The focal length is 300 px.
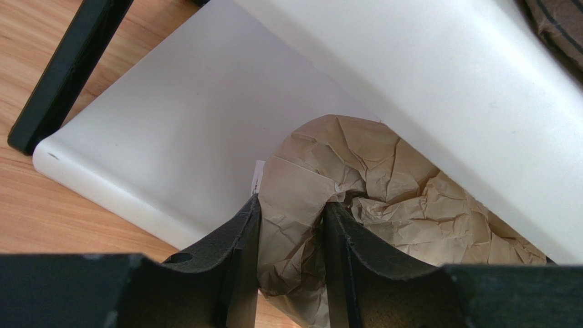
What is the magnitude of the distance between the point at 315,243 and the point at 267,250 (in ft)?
0.069

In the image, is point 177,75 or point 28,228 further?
point 177,75

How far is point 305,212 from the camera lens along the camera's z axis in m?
0.125

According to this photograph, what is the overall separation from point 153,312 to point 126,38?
29.5 centimetres

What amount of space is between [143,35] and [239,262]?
275 millimetres

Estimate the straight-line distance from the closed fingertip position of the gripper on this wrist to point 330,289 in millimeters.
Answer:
46

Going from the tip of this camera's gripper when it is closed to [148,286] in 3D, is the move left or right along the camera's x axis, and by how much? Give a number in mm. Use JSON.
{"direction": "left", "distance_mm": 19}

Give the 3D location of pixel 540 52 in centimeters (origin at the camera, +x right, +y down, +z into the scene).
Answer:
(6.5, -3.0, 7.7)

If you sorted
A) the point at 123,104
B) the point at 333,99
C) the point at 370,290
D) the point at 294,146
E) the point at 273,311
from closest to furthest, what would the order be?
the point at 370,290 < the point at 294,146 < the point at 123,104 < the point at 273,311 < the point at 333,99

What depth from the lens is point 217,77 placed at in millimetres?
270

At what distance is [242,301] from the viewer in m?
0.088

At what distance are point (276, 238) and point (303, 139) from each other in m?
0.044

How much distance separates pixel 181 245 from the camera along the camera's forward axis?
0.676 feet

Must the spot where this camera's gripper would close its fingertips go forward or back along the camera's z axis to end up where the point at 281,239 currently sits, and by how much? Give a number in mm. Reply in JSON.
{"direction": "back", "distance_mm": 25}

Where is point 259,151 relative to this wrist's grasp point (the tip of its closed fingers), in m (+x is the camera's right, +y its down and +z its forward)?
(-0.031, -0.032, 0.114)

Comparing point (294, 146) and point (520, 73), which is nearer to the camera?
point (520, 73)

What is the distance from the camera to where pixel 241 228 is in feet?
0.329

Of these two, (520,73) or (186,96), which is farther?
(186,96)

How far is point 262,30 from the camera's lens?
1.048ft

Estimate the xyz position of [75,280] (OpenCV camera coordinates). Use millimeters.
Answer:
(-24, 12, 32)

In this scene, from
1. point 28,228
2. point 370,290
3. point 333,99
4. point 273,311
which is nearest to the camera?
point 370,290

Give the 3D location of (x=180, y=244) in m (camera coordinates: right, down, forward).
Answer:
(-0.080, 0.055, 0.206)

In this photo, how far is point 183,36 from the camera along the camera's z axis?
0.876 ft

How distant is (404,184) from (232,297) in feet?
0.310

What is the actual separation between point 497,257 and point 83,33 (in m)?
0.284

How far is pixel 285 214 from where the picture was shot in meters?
0.125

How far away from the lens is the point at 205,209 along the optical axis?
8.66 inches
